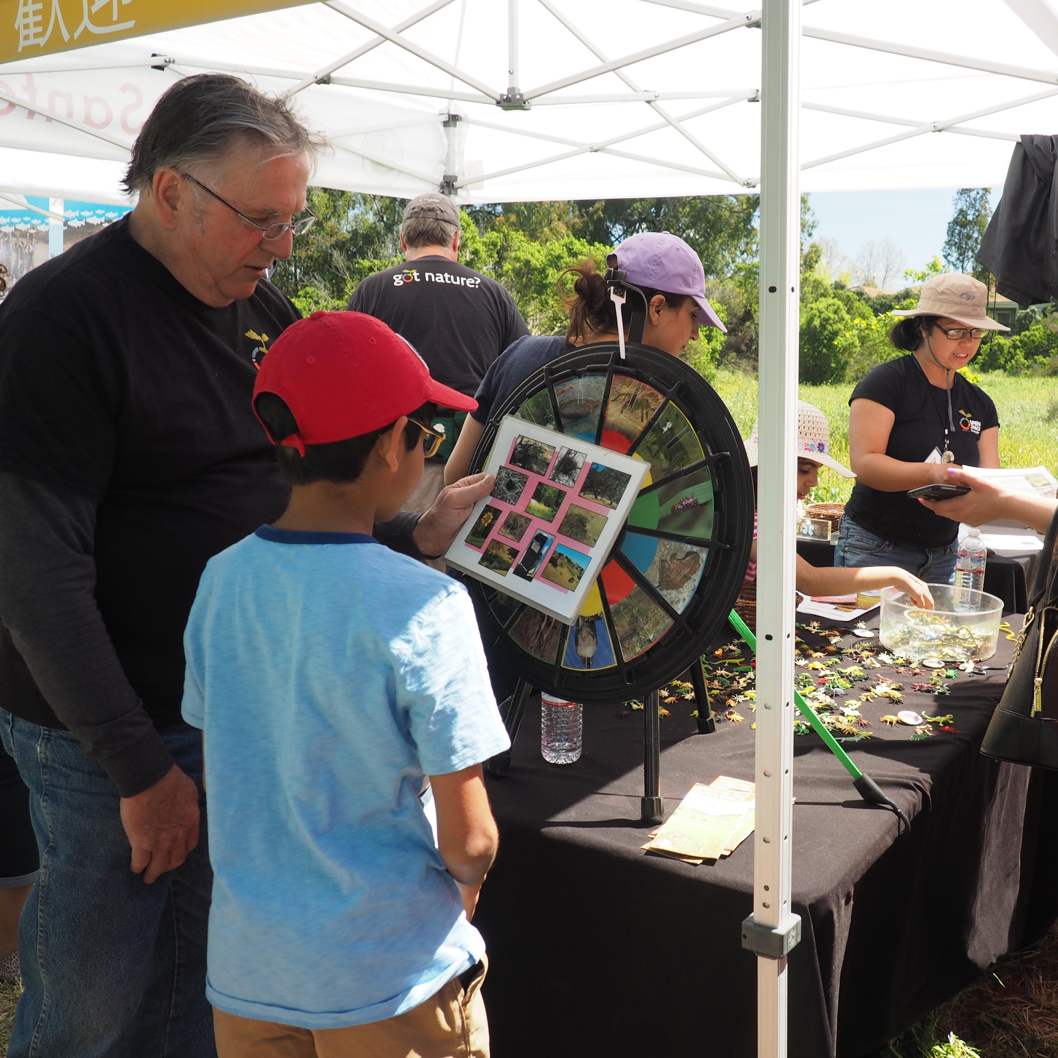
distance from the red baseball cap @ (347, 378) to the sun hat with cord @ (954, 301)? 2.16 m
Quick one: the man's eyeglasses @ (266, 229) or the clear plastic bowl, which is farther out from the camera? the clear plastic bowl
Is the sun hat with cord @ (954, 301) less than 2 m from the camera? Yes or no? no
Which one is closer up, the surface at (128, 397) or the surface at (1049, 643)? the surface at (128, 397)
